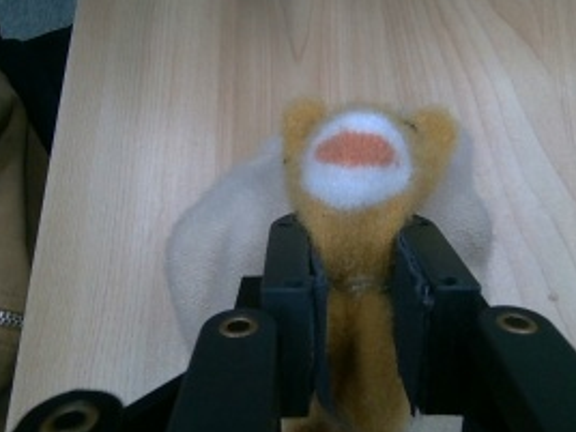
Could you figure out which of point 190,121 and point 24,170 is farther away? Answer: point 24,170
Length of the straight line joining point 190,121 and point 24,170, in cm? Leave out the unit. Answer: 11.7
I want to know how far point 306,69 is from the camera. Measure in cm. Leave out the unit. Answer: 24.6
What's the depth to point 566,138, in cm? Leave out the unit. Answer: 22.6
What's the depth of point 119,108 in this frame, in cm? Leave out the unit. Answer: 24.3
camera to point 89,46 distance pls
Measure in cm. Leave out the unit. Answer: 25.8
What's the 3D distance point 147,151 to point 119,108, in cm? Leave out the unit. Answer: 3.1
Between point 89,46 and point 306,69, how far is it, in cm? Leave out the unit. Answer: 11.9
